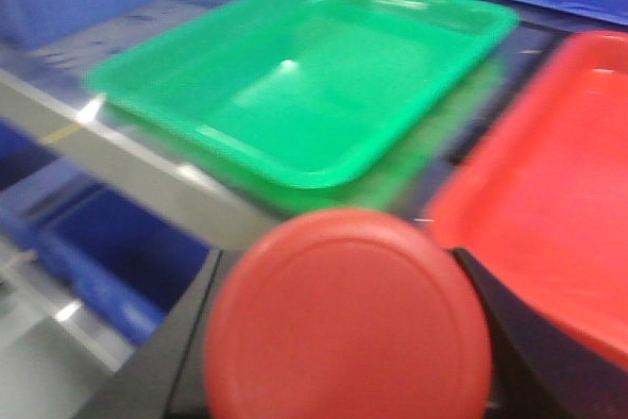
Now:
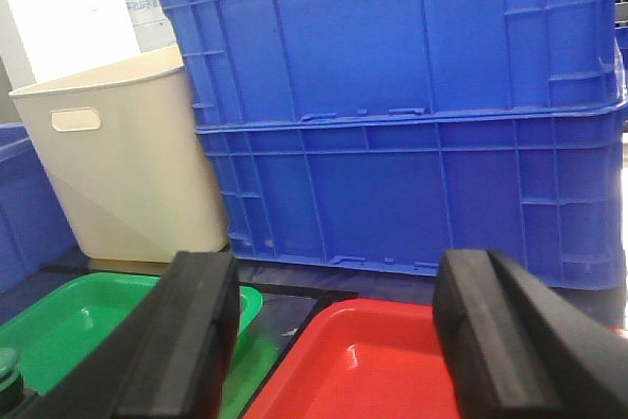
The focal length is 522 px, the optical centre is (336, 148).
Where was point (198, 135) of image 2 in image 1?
out of view
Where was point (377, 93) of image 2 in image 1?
out of view
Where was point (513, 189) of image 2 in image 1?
out of view
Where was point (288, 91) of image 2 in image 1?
out of view
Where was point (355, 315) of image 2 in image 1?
[617, 44]
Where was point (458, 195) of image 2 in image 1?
out of view
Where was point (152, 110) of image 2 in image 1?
out of view
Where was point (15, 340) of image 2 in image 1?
[269, 6]
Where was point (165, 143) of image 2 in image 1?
out of view
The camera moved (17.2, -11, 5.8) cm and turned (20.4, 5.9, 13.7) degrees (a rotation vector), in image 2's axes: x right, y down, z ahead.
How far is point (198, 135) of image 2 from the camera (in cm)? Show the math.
Match in image 1: out of view, so can't triangulate
Depth by eye ≈ 58.0 cm
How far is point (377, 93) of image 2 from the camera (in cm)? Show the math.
Match in image 1: out of view, so can't triangulate
Depth by eye ≈ 47.4 cm
